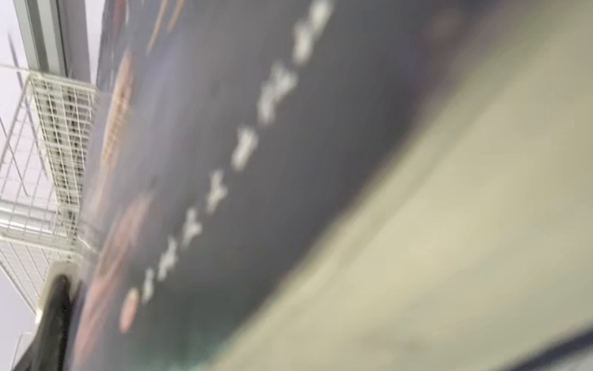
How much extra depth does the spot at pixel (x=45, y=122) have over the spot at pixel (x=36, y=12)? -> About 101 mm further away.
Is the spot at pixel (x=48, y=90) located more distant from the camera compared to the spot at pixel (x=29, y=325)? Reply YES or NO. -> NO
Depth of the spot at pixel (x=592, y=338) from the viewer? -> 44 mm, roughly.
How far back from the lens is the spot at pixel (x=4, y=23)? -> That's 405 mm.
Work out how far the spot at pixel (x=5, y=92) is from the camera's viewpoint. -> 484 mm, roughly.
